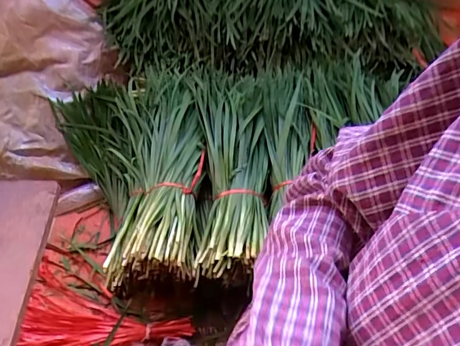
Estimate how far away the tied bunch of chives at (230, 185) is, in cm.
74.7
